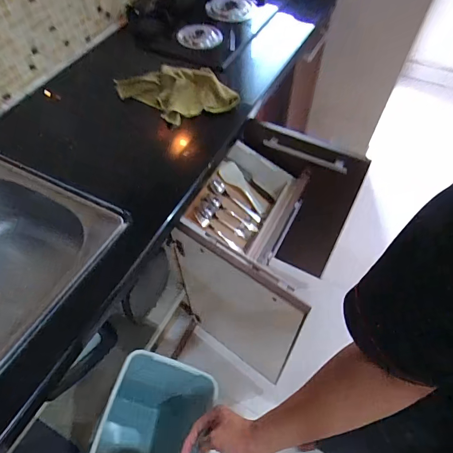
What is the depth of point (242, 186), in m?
1.04
